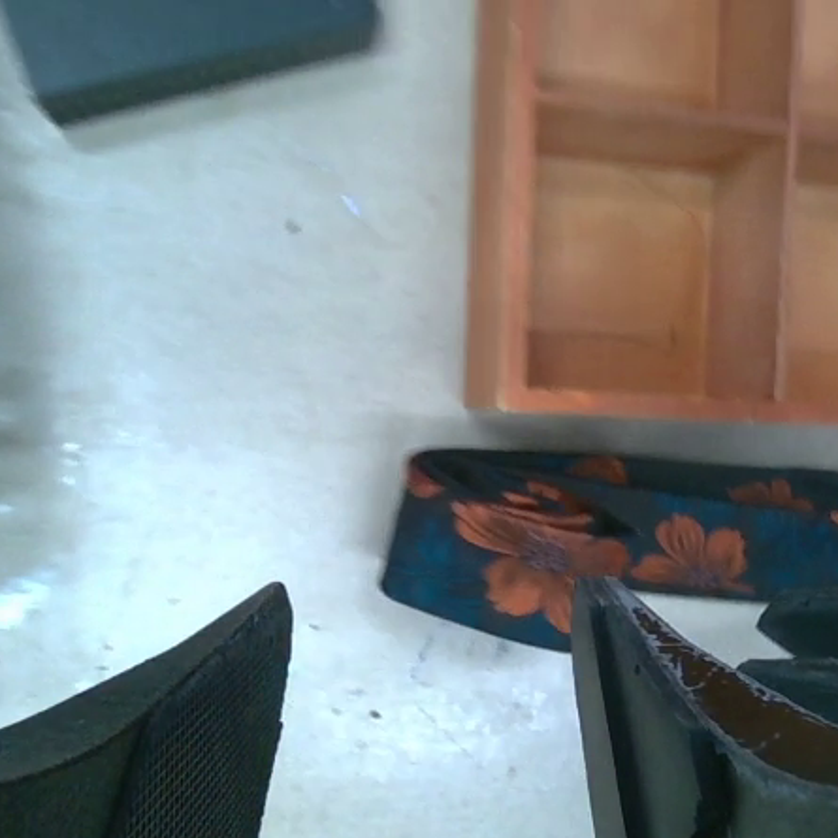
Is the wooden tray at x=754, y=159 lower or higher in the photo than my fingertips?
Higher.
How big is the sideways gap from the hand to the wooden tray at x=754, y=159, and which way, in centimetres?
Right: 9.5 cm.
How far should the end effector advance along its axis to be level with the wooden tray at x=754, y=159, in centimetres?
16.8 cm.
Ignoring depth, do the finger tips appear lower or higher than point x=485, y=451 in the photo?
Lower.
